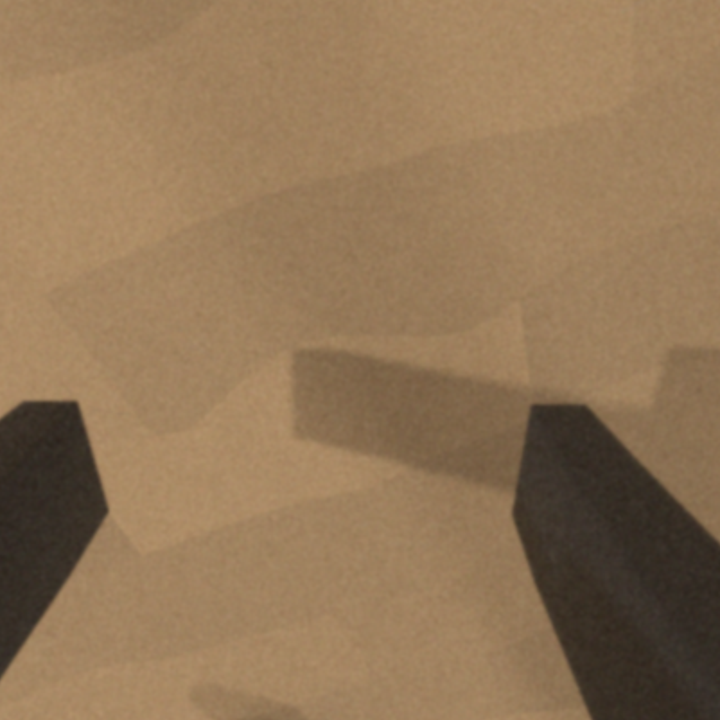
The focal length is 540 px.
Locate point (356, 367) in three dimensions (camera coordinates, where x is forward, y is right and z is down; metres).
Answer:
(0.128, -0.001, 0.002)

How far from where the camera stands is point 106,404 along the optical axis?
0.427 feet

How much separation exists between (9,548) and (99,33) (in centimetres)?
8.8

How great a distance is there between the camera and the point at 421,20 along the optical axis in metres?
0.099

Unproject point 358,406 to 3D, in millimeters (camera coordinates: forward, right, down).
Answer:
(133, -1, 12)

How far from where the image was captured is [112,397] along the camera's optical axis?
0.424 feet

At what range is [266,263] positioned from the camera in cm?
11.7

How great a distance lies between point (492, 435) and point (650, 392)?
4.0cm

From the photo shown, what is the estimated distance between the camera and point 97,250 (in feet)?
0.375

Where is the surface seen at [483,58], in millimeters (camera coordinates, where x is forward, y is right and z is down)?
(102, 23, -56)

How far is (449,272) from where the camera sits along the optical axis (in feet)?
0.389

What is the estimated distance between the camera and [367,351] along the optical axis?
12.6cm

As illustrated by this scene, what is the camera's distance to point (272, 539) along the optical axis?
0.150m

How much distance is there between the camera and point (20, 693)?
175mm
